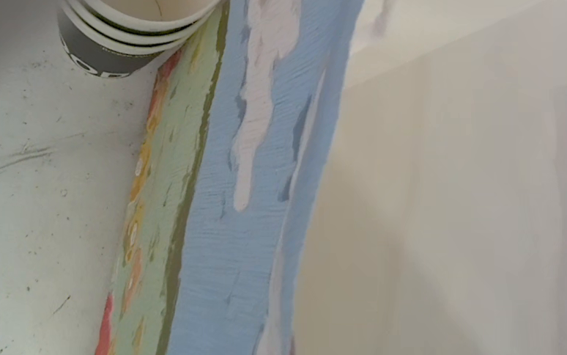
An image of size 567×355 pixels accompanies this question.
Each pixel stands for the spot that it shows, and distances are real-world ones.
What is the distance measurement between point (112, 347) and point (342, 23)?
19.6 centimetres

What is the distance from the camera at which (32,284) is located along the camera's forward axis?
0.328 meters

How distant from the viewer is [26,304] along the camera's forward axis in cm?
32.5

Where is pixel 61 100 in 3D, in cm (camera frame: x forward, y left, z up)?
(34.2, 15.4, 5.1)

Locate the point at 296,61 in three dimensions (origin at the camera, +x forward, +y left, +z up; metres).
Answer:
(0.118, -0.003, 0.027)

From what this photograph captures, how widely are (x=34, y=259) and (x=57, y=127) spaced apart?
3.20 inches

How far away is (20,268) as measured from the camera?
12.79 inches

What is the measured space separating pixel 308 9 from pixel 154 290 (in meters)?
0.111

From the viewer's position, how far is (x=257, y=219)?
0.373 ft

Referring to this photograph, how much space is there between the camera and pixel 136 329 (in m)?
0.191

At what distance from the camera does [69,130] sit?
0.344 metres

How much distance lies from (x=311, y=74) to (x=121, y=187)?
277 millimetres

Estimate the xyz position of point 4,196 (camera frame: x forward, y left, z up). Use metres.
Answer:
(0.323, 0.178, -0.009)

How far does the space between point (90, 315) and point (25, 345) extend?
3.9cm

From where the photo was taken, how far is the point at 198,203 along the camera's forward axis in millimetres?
158

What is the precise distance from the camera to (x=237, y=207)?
0.125 metres

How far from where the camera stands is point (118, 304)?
0.849 ft
